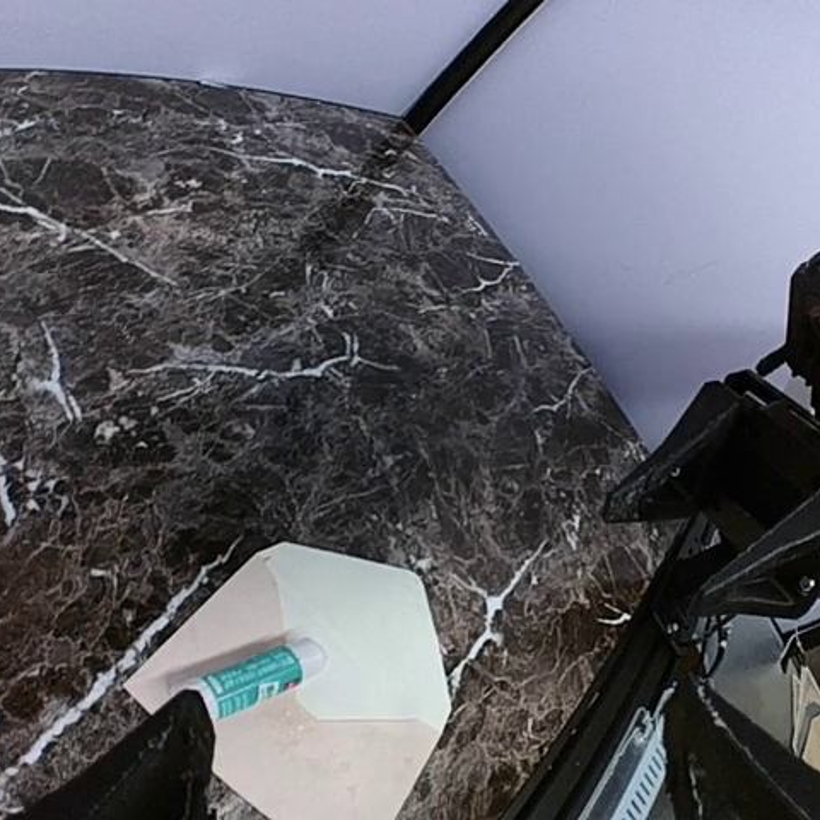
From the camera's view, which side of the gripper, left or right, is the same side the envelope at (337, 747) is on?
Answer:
left
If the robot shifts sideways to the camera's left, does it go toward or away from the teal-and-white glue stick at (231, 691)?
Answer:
toward
